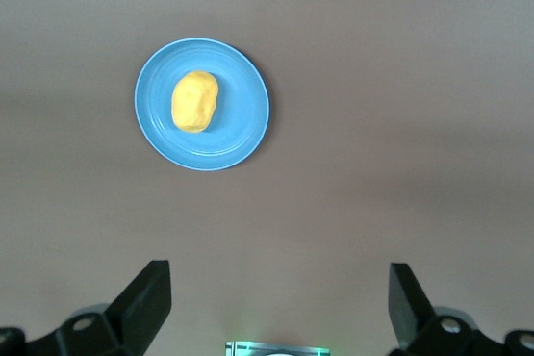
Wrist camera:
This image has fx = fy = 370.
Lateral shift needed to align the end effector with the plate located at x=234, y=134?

About 3.9 inches left, I think.

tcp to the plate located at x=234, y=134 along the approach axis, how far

Still 16.4 inches.

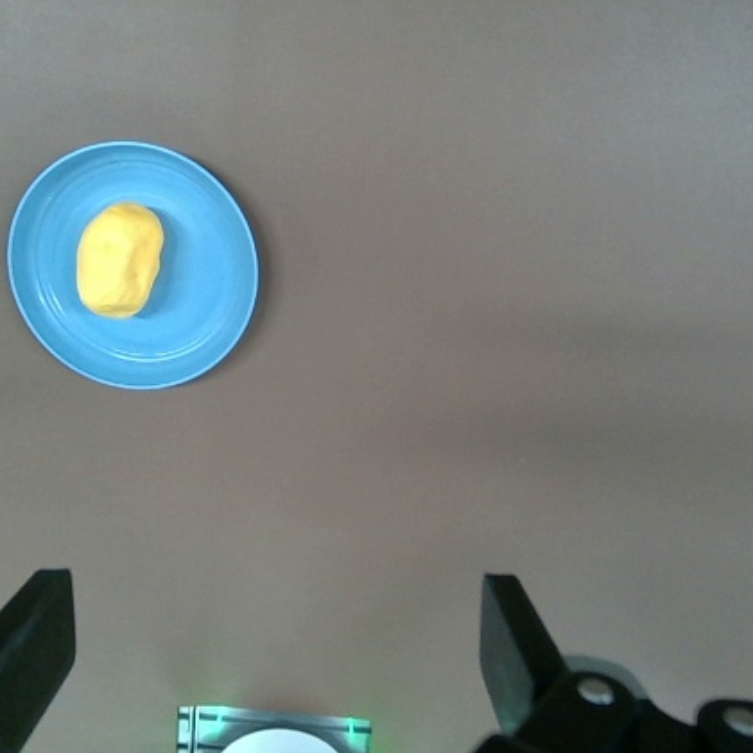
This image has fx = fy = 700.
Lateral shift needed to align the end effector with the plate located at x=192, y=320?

About 3.9 inches left, I think.

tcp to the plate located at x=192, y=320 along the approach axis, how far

Still 16.6 inches.

